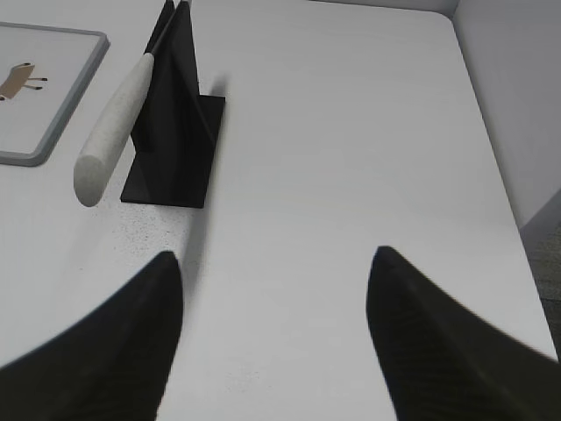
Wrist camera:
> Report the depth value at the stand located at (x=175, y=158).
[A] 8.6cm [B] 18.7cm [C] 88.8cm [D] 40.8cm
D
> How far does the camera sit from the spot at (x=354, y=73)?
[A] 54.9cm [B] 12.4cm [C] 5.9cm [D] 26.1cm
A
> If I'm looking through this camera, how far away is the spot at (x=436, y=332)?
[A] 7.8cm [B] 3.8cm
A
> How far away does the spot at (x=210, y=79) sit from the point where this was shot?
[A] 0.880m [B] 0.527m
B
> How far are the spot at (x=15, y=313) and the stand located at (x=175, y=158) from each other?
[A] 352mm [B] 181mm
B
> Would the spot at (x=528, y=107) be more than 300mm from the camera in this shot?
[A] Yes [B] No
A
